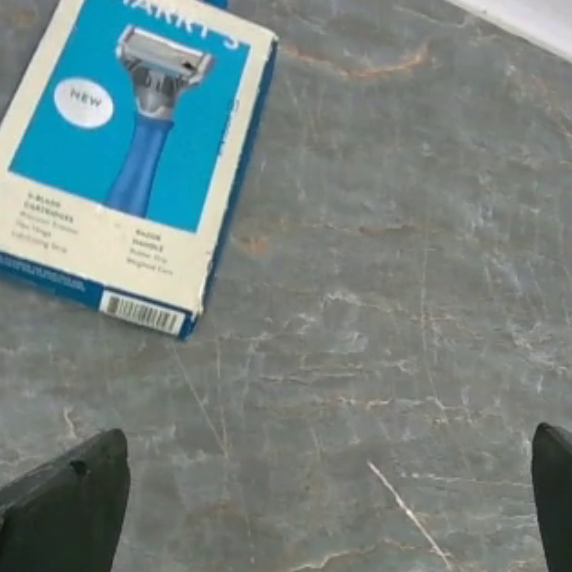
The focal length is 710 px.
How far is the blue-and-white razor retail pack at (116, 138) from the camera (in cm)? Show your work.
Actual size ≈ 11.6 cm
Opposite edges: (9, 105), (241, 177)
Size in the image = √((241 - 9)² + (177 - 105)²) = 243 px
Distance = focal length · actual size / size in the image = 710 · 11.6 / 243 = 33.9 cm
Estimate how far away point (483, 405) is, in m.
0.413
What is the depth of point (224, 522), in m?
0.334
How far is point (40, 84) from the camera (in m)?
0.351
